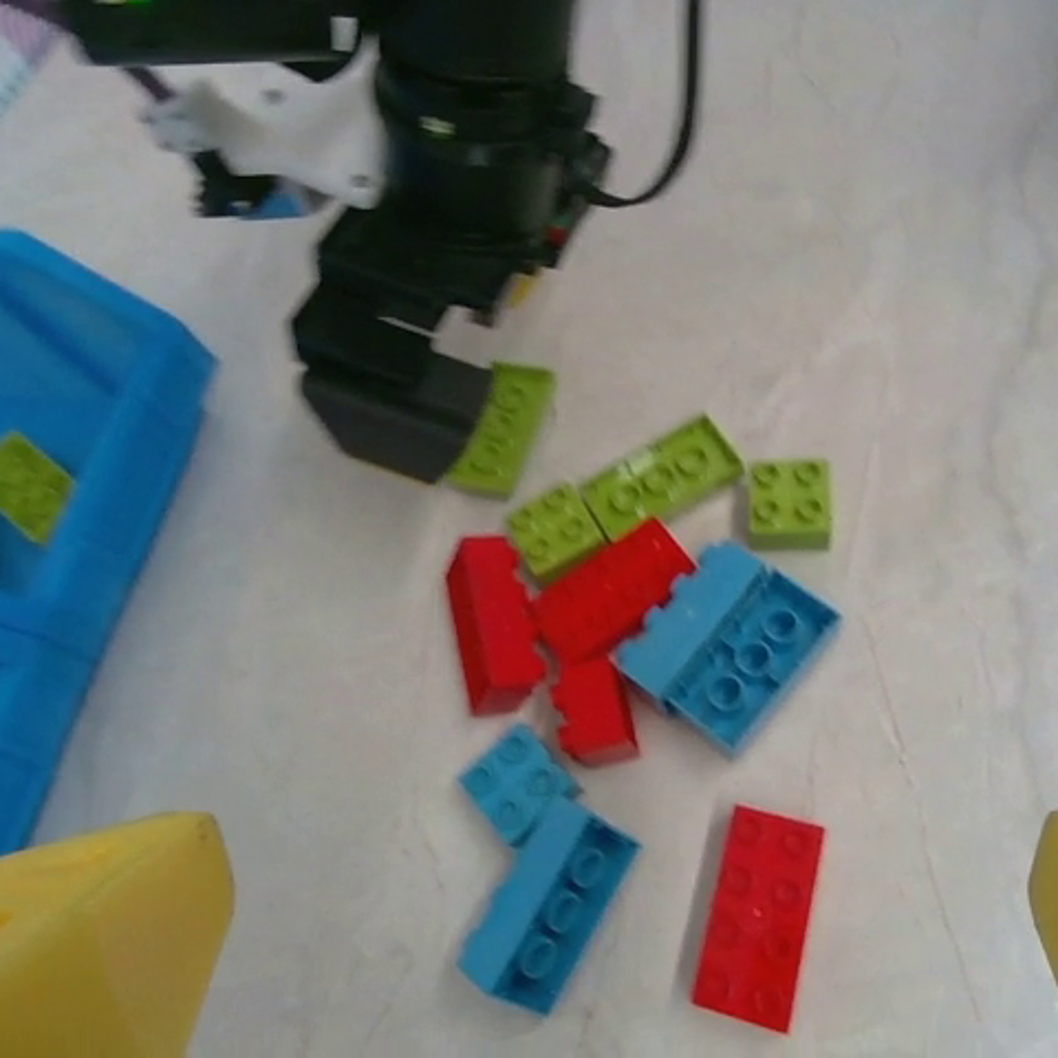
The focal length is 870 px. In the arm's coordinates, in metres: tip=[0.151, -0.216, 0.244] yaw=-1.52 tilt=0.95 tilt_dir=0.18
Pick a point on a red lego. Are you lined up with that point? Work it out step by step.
Red lego: at (754, 937)
Going straight down, the gripper lands at: (746, 943)
Error right in the picture ≈ 0.003 m
Error up in the picture ≈ 0.002 m
Picture right, in the arm's axes = (cos(yaw), sin(yaw)) = (cos(-1.52), sin(-1.52)) = (0.051, -0.999)
Picture up, in the arm's axes = (-sin(yaw), cos(yaw)) = (0.999, 0.051)
Move = error right × picture right + error up × picture up = 0.003 × (0.051, -0.999) + 0.002 × (0.999, 0.051) = (0.002, -0.003) m
Goal = tip + move = (0.151, -0.216) + (0.002, -0.003) = (0.153, -0.219) m
Distance to move = √(0.002² + (-0.003)²) = 0.004 m
Lined up (within 0.02 m)? 0.004 < 0.02, so yes
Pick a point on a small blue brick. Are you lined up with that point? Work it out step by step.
Small blue brick: at (514, 781)
Going straight down, the gripper lands at: (746, 943)
Error right in the picture ≈ -0.078 m
Error up in the picture ≈ 0.054 m
Picture right, in the arm's axes = (cos(yaw), sin(yaw)) = (cos(-1.52), sin(-1.52)) = (0.051, -0.999)
Picture up, in the arm's axes = (-sin(yaw), cos(yaw)) = (0.999, 0.051)
Move = error right × picture right + error up × picture up = -0.078 × (0.051, -0.999) + 0.054 × (0.999, 0.051) = (0.050, 0.081) m
Goal = tip + move = (0.151, -0.216) + (0.050, 0.081) = (0.201, -0.135) m
Distance to move = √(0.050² + 0.081²) = 0.095 m
Lined up (within 0.02 m)? 0.095 ≥ 0.02, so no
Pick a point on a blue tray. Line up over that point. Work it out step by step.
Blue tray: at (45, 351)
Going straight down, the gripper lands at: (746, 943)
Error right in the picture ≈ -0.313 m
Error up in the picture ≈ 0.259 m
Picture right, in the arm's axes = (cos(yaw), sin(yaw)) = (cos(-1.52), sin(-1.52)) = (0.051, -0.999)
Picture up, in the arm's axes = (-sin(yaw), cos(yaw)) = (0.999, 0.051)
Move = error right × picture right + error up × picture up = -0.313 × (0.051, -0.999) + 0.259 × (0.999, 0.051) = (0.243, 0.326) m
Goal = tip + move = (0.151, -0.216) + (0.243, 0.326) = (0.394, 0.110) m
Distance to move = √(0.243² + 0.326²) = 0.407 m
Lined up to begin with (within 0.02 m)? 0.407 ≥ 0.02, so no
